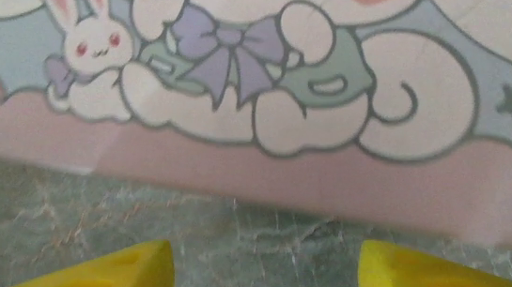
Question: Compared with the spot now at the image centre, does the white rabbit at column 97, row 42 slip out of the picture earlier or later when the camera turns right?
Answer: earlier

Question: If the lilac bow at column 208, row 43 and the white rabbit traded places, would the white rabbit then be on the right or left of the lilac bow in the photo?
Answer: right

